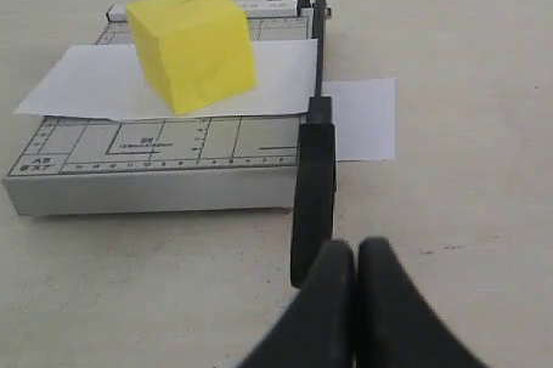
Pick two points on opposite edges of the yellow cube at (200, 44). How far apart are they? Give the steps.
True size ≈ 7.8 cm
Opposite edges: (141, 62), (248, 31)
Size in pixels = sqrt((248 - 141)^2 + (62 - 31)^2) = 111 px
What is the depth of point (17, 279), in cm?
34.3
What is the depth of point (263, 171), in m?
0.359
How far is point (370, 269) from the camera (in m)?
0.101
